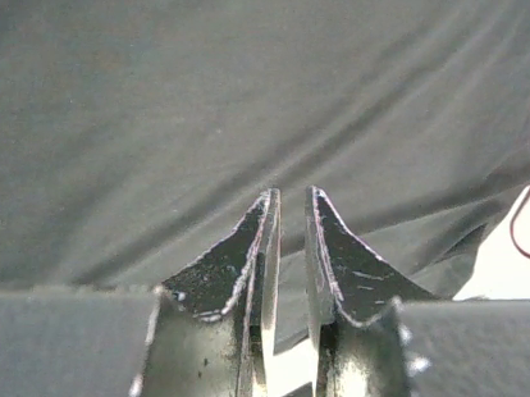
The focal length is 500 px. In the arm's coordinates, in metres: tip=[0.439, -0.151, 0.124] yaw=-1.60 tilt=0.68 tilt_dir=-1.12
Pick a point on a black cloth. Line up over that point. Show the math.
Black cloth: at (147, 24)
Where the gripper would land: (148, 64)
Error right in the picture ≈ 0.002 m
Error up in the picture ≈ 0.019 m
Picture right, in the arm's axes = (cos(yaw), sin(yaw)) = (cos(-1.60), sin(-1.60)) = (-0.029, -1.000)
Picture up, in the arm's axes = (-sin(yaw), cos(yaw)) = (1.000, -0.029)
Move = error right × picture right + error up × picture up = 0.002 × (-0.029, -1.000) + 0.019 × (1.000, -0.029) = (0.019, -0.003) m
New position = tip + move = (0.439, -0.151) + (0.019, -0.003) = (0.458, -0.154) m
Length of the move = √(0.019² + (-0.003)²) = 0.019 m
Lined up before moving (within 0.02 m)? 0.019 < 0.02, so yes
